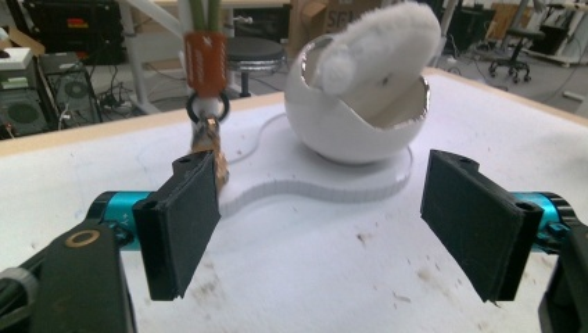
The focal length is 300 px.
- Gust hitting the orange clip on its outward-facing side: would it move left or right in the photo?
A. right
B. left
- A
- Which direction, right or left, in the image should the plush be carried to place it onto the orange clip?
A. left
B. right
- A
